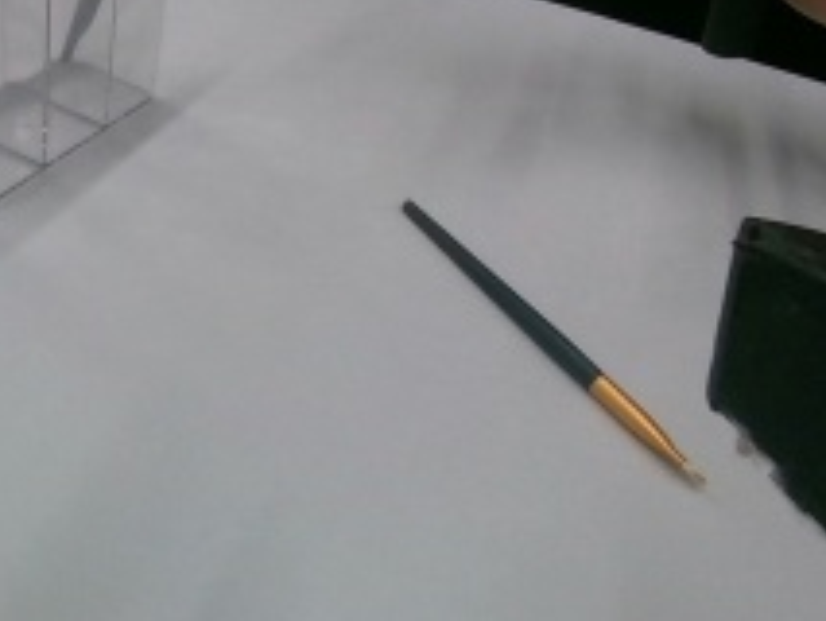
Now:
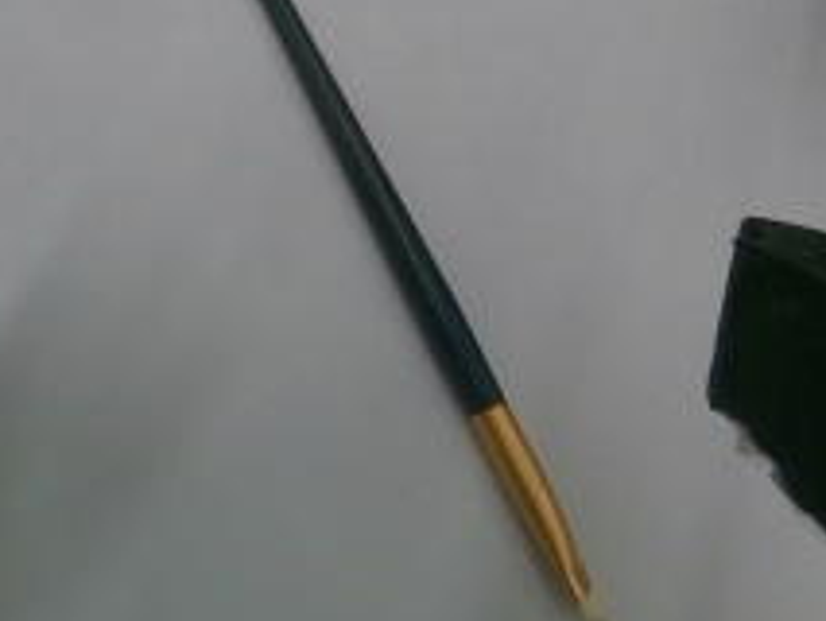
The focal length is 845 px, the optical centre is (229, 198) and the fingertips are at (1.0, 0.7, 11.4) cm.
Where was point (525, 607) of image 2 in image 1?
[642, 485]
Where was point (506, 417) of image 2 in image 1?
[607, 382]
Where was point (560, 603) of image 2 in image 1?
[668, 471]
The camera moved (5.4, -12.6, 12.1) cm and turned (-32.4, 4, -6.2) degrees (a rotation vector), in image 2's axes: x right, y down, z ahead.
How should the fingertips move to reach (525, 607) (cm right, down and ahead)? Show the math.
Match in image 1: (642, 485)
Lens distortion: small
Without the rotation = (642, 485) rotated by (32.4, -4, 6.2) degrees = (551, 30)
Shift in y = 30 - 607 = -577 px
Pixels from centre = 30 - 198 = -168 px
Depth = (focal length * move down - pixels from centre * move ahead) / shift = (845 * (-12.6) - (-168) * 12.1) / (-577) = (-10647 - (-2032.8)) / (-577) = -8614.2 / (-577) = 14.9 cm
Right of the camera = (x - centre x) * depth / focal length = (525 - 229) * 14.9 / 845 = 5.2 cm
Down from the camera = (y - centre y) * depth / focal length = (607 - 198) * 14.9 / 845 = 7.2 cm
Offset = (right, down, depth) - fingertips = (5.2, 7.2, 14.9) - (1.0, 0.7, 11.4) = (4.2, 6.5, 3.5) cm
Between the fingers? no
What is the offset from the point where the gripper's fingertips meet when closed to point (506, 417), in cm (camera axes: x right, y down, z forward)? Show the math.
Match in image 1: (607, 382)
Lens distortion: small
Without the rotation = (607, 382) rotated by (32.4, -4, 6.2) degrees = (551, -71)
Shift in y = -71 - 417 = -488 px
Pixels from centre = -71 - 198 = -269 px
Depth = (focal length * move down - pixels from centre * move ahead) / shift = (845 * (-12.6) - (-269) * 12.1) / (-488) = (-10647 - (-3254.9)) / (-488) = -7392.1 / (-488) = 15.1 cm
Right of the camera = (x - centre x) * depth / focal length = (506 - 229) * 15.1 / 845 = 4.9 cm
Down from the camera = (y - centre y) * depth / focal length = (417 - 198) * 15.1 / 845 = 3.9 cm
Offset = (right, down, depth) - fingertips = (4.9, 3.9, 15.1) - (1.0, 0.7, 11.4) = (3.9, 3.2, 3.7) cm
Between the fingers? no
